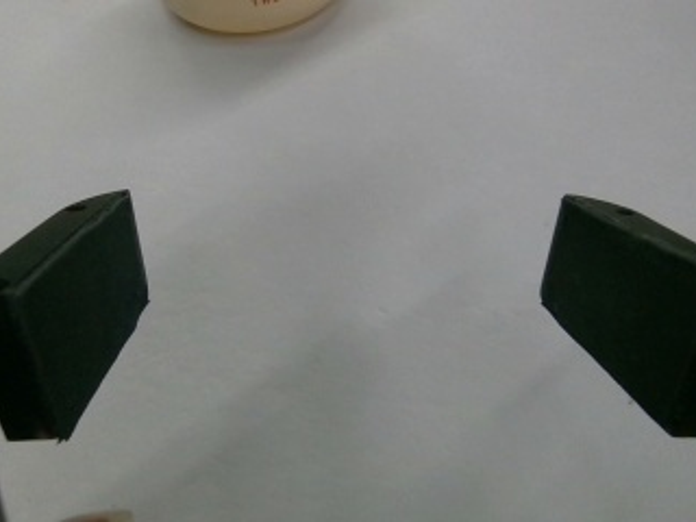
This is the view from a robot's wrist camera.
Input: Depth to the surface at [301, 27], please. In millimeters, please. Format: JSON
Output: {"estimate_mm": 230}
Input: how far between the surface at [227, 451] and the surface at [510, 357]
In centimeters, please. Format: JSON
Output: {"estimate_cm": 8.6}
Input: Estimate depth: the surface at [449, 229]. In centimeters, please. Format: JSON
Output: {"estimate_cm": 16.7}
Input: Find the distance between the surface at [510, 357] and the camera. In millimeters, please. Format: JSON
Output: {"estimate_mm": 143}
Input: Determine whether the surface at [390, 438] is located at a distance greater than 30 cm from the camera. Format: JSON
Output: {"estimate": false}
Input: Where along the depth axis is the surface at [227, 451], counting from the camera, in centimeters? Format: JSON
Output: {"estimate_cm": 12.9}
